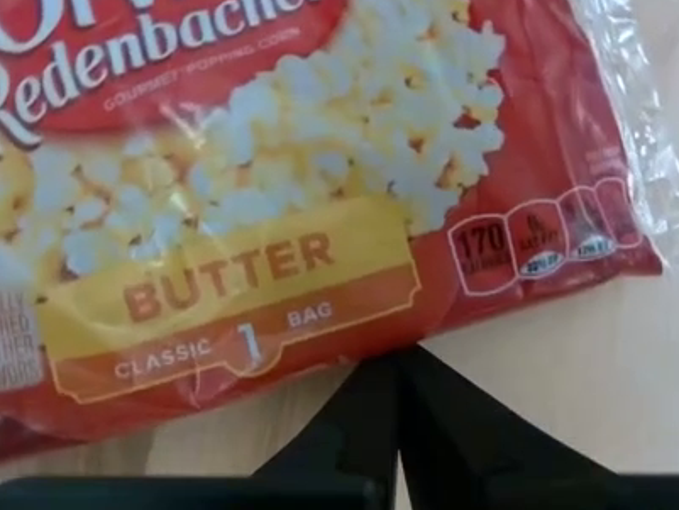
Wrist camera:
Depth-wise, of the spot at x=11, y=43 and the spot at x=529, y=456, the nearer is the spot at x=529, y=456.
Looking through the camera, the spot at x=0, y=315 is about 8.4 centimetres away.
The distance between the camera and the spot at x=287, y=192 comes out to 8.9 centimetres.
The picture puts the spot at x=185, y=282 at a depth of 8.6 centimetres.
